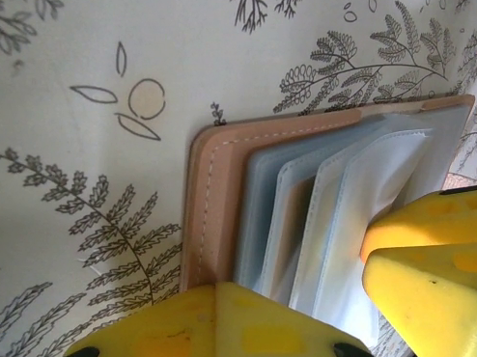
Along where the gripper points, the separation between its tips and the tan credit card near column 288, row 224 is 7 mm.
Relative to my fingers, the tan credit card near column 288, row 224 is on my right.
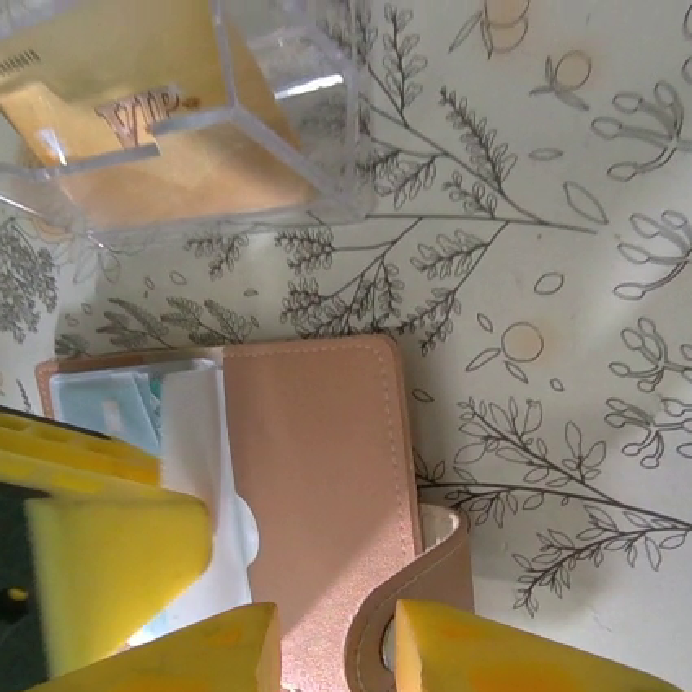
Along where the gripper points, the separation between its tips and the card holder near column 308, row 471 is 68 mm.
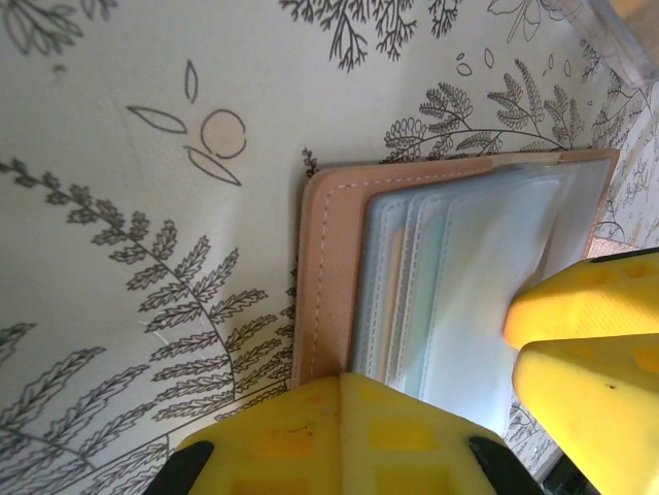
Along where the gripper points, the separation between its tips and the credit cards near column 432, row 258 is 18 mm.
